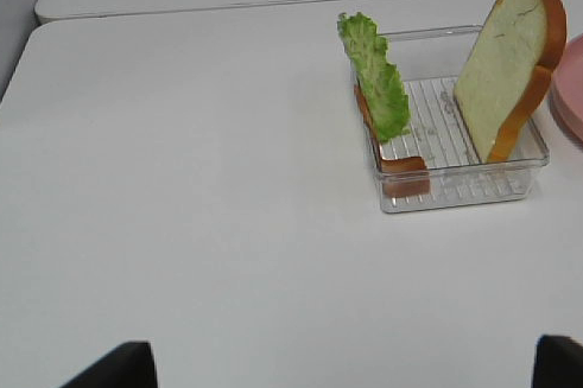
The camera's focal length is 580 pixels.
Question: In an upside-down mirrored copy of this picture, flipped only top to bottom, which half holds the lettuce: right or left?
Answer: Right

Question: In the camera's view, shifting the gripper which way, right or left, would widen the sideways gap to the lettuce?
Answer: Left

